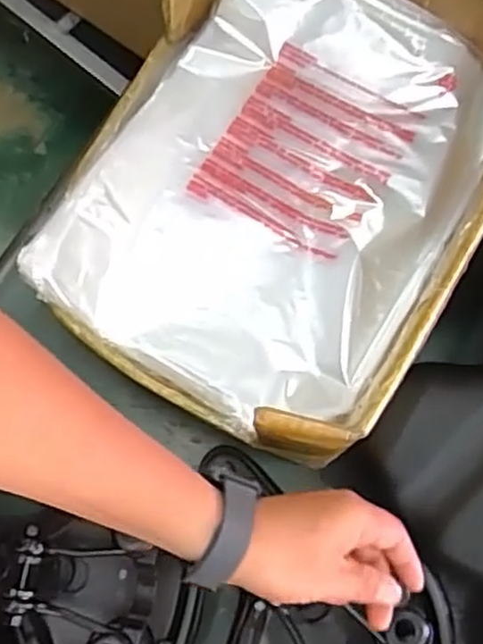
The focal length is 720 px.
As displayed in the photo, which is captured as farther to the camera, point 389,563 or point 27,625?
point 27,625

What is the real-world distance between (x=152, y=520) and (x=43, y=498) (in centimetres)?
6.4

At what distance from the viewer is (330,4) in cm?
66.2

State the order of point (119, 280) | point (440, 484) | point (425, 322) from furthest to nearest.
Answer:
1. point (119, 280)
2. point (440, 484)
3. point (425, 322)

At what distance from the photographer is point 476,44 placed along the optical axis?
2.134 feet

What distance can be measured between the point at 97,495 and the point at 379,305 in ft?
0.97

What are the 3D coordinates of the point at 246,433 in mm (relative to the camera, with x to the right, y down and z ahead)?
(5, 91, 584)

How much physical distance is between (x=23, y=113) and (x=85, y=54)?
17.76 inches

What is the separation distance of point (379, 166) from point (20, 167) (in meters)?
1.02

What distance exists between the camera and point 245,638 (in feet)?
1.82

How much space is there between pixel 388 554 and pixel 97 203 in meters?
0.37

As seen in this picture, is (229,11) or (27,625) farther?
(229,11)

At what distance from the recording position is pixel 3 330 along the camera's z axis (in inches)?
15.53

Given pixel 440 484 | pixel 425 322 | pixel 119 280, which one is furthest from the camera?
pixel 119 280

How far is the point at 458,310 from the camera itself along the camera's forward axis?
640 mm

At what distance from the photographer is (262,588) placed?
43.9 centimetres

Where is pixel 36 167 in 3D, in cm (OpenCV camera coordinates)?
(-41.7, -31.4, 147.2)

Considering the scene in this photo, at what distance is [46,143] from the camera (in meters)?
1.49

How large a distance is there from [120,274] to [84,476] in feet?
0.83

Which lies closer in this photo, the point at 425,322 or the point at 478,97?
the point at 425,322

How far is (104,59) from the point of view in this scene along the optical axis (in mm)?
1105

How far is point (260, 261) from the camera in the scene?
635 mm

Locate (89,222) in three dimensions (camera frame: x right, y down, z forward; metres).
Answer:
(-0.128, -0.084, 0.611)
